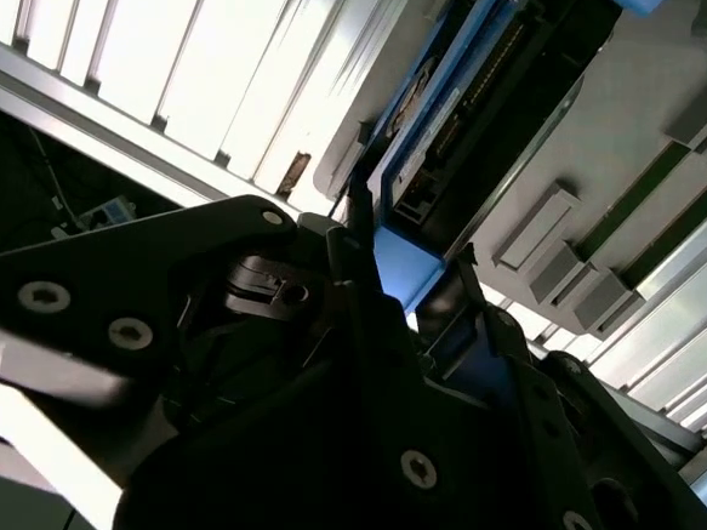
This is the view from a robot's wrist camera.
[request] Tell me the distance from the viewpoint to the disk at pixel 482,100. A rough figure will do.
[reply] 11 cm
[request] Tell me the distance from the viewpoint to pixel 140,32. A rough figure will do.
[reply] 25 cm
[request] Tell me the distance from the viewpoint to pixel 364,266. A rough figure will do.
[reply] 11 cm
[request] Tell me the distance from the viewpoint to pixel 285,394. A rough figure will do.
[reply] 7 cm
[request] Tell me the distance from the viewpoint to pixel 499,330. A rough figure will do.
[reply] 11 cm
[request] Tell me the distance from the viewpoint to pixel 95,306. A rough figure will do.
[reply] 7 cm
